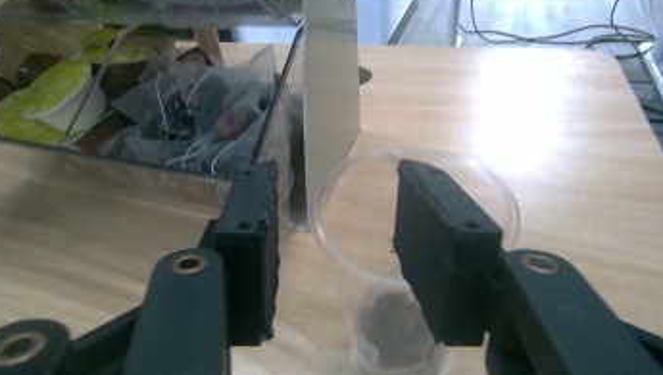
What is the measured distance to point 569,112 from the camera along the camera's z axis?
351 mm

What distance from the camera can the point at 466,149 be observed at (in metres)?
0.325

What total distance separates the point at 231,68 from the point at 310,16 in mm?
82

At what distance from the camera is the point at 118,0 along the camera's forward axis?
0.234 metres

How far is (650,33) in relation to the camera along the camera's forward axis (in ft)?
5.875

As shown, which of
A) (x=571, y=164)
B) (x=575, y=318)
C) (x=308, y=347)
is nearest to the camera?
(x=575, y=318)

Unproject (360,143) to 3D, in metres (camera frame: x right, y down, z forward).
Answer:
(0.023, -0.036, 0.342)

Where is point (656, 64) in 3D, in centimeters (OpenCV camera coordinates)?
(116.1, -44.3, 155.4)

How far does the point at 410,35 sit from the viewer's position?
2052 millimetres

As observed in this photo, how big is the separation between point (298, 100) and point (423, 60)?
9.94 inches

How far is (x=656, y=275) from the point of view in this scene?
0.232 metres

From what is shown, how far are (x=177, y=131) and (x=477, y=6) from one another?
2321 mm

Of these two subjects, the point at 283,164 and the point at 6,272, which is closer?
the point at 283,164

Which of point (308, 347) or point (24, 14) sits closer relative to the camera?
point (308, 347)

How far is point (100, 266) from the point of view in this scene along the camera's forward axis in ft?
0.858

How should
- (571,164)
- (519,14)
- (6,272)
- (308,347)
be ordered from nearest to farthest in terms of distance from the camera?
1. (308,347)
2. (6,272)
3. (571,164)
4. (519,14)

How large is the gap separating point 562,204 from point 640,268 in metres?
0.054

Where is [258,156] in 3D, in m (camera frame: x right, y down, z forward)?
(-0.035, -0.015, 0.199)

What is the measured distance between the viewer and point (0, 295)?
249 mm

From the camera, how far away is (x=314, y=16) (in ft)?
0.726

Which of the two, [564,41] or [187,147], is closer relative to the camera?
[187,147]

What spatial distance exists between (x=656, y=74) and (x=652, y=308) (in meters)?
1.674

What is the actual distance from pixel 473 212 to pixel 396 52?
0.420m
